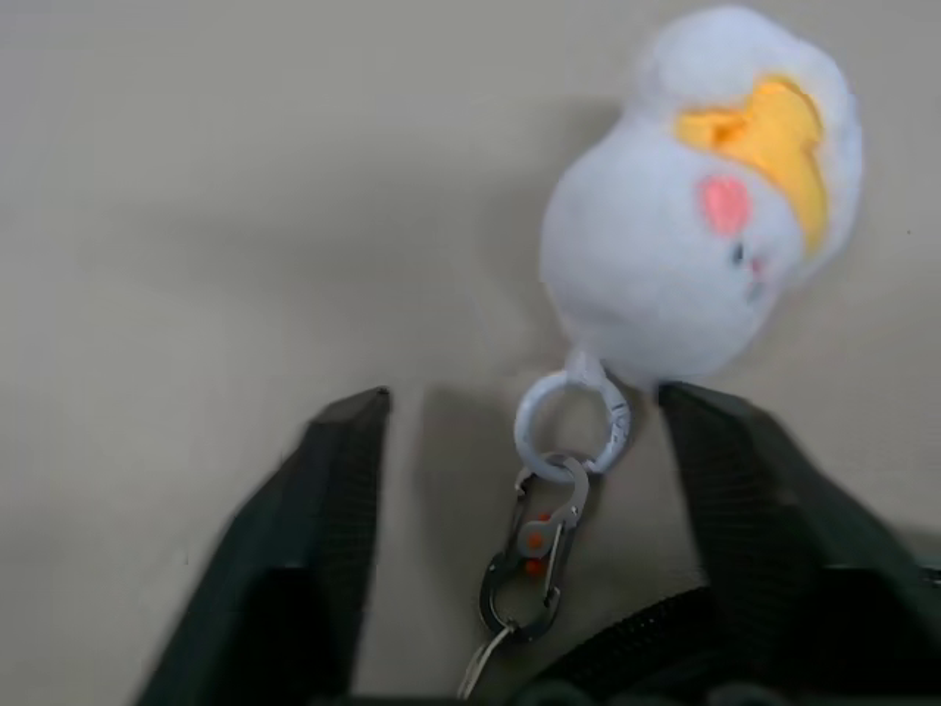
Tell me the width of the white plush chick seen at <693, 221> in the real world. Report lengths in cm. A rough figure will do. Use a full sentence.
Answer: The white plush chick seen at <693, 221> is approximately 4 cm in width.
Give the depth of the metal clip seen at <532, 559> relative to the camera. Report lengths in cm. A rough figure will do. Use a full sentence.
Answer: The metal clip seen at <532, 559> lies at roughly 10 cm from the camera.
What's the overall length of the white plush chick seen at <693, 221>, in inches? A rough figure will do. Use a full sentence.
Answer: Taking its longest dimension, the white plush chick seen at <693, 221> measures about 3 in.
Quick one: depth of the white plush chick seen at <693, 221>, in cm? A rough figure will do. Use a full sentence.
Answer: The range from the camera to the white plush chick seen at <693, 221> is 9 cm.
